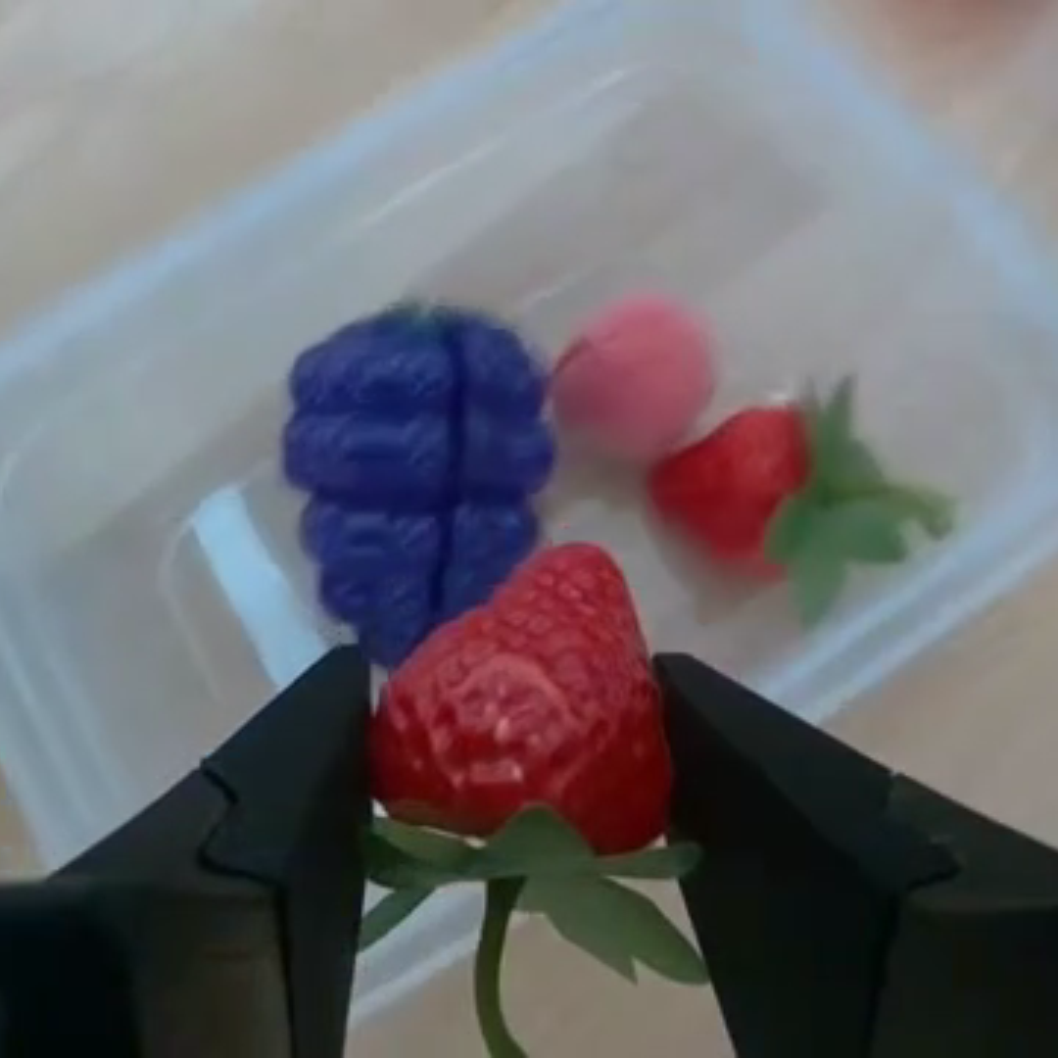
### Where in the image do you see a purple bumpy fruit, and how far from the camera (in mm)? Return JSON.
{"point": [418, 471], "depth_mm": 153}

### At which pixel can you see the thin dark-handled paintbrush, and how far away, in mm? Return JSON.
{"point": null, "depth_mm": null}

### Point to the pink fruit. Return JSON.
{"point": [636, 377]}

